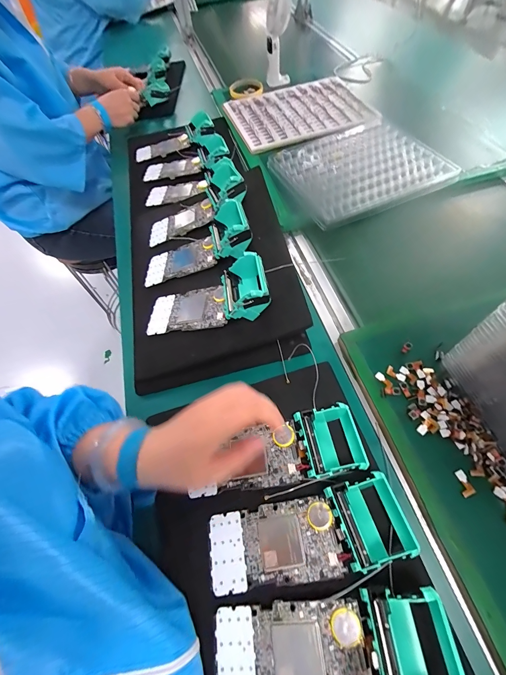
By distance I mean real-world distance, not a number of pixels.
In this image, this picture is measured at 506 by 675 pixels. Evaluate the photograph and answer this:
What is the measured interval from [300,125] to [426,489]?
0.774 meters

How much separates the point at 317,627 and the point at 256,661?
60 mm

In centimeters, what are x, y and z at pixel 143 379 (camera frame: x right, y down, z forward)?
(-14.9, 5.8, 39.8)

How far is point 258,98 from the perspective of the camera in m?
0.799

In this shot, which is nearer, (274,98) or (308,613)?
(308,613)

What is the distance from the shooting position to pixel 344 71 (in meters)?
0.905

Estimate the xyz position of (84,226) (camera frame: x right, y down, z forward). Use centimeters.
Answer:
(-48.6, -31.9, 84.0)

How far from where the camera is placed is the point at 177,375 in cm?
39.5

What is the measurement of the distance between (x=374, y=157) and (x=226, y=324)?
49.8 cm

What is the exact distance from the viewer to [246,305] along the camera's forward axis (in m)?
0.346

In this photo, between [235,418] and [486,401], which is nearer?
[235,418]

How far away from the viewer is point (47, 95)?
669 mm

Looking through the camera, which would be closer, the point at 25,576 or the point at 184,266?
the point at 25,576

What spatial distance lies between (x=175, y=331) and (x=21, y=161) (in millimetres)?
612

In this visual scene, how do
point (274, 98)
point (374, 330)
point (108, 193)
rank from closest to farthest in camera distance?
1. point (374, 330)
2. point (274, 98)
3. point (108, 193)

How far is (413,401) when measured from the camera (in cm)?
34.4

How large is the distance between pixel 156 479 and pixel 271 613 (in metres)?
0.162

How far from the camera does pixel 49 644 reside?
187 mm

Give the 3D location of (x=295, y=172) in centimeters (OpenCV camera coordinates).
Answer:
(8.7, -33.7, 59.7)

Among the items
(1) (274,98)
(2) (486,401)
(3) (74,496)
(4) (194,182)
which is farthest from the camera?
(1) (274,98)

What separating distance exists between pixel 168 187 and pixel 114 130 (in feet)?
1.276

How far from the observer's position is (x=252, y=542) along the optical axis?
0.296 meters

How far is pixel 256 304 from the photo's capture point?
0.347 meters
